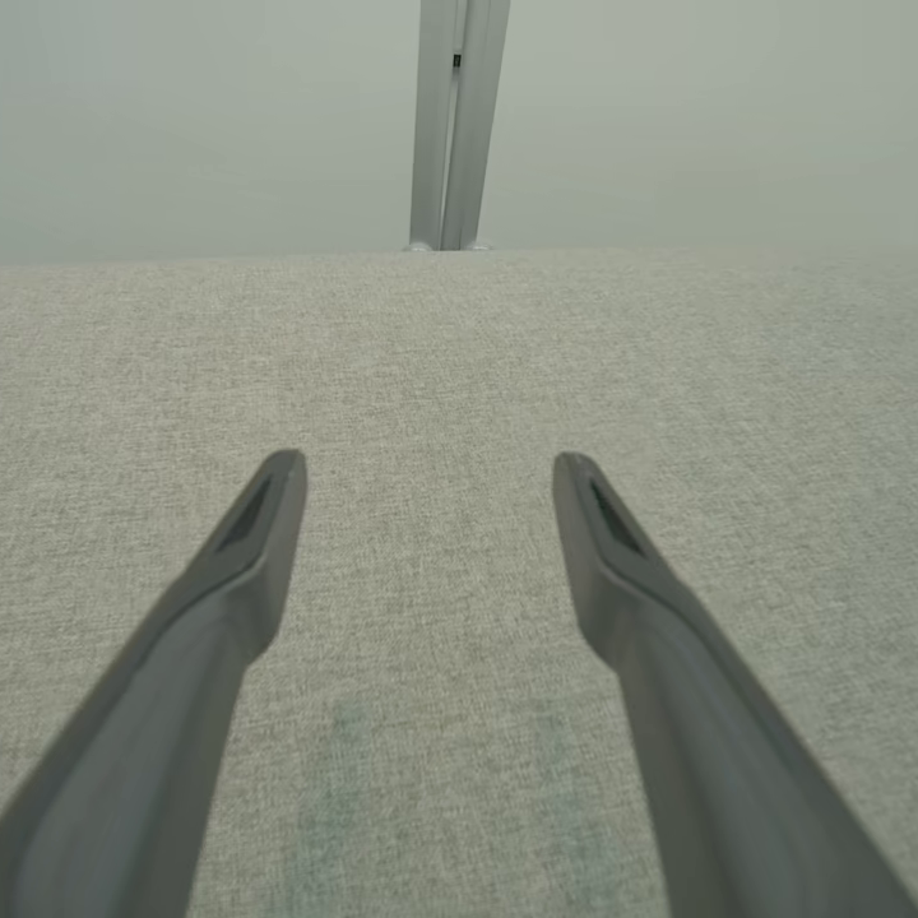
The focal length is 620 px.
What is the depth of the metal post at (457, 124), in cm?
60.4
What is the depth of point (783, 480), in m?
0.215
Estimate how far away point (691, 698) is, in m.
0.066
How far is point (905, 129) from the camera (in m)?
0.680
